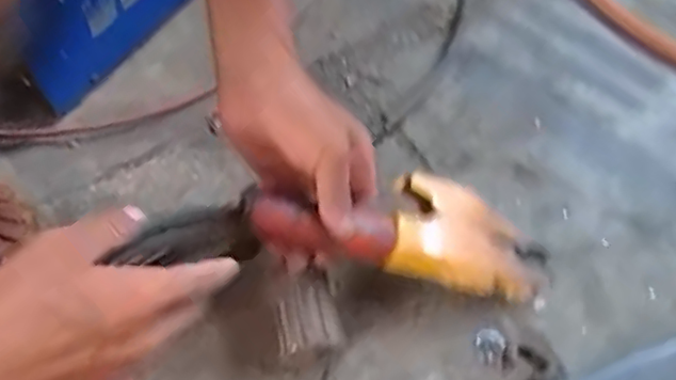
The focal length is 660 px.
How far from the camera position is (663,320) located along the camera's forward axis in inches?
20.36

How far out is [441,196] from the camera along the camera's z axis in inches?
19.16

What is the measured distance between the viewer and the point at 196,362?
474 millimetres

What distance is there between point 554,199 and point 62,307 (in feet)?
1.37

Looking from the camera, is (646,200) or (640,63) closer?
(646,200)

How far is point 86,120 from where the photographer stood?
1.916 feet

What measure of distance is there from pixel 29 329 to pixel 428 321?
289mm

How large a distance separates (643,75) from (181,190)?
18.11 inches

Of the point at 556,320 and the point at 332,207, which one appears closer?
the point at 332,207

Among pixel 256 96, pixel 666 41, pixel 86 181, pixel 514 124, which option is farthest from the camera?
pixel 666 41

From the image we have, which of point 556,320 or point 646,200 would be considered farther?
point 646,200

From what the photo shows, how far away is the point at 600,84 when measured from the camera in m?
0.65

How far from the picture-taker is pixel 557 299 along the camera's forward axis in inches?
20.24

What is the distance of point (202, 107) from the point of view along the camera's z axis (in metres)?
0.60

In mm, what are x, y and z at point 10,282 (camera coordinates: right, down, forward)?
(-151, 42, 305)

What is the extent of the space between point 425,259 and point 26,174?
33.6 cm

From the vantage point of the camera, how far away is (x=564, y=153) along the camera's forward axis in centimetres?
60.3

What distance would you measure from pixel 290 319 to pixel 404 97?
0.858 feet

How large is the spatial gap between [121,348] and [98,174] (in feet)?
0.85

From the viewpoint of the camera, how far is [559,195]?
57.6cm

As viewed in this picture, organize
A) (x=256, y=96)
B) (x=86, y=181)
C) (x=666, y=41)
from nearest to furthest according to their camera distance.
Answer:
(x=256, y=96), (x=86, y=181), (x=666, y=41)

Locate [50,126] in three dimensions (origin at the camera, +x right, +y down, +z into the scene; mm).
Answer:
(-249, -55, 575)

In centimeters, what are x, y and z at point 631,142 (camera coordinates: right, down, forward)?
(27.2, -4.4, 61.5)
